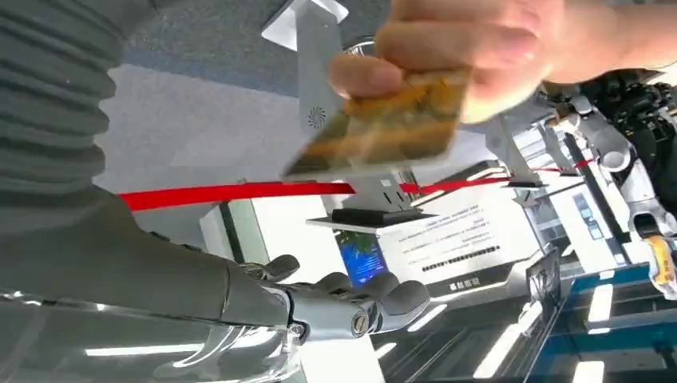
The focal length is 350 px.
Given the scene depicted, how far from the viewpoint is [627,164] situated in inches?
52.97

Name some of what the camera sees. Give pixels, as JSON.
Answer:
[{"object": "card", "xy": [383, 124]}]

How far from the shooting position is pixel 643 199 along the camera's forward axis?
132.3 cm

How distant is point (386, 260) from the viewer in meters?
8.321

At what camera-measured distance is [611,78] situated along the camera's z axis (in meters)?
1.542

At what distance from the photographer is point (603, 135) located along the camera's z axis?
55.34 inches

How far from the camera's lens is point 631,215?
1.351 meters

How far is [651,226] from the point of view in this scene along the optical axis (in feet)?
4.372
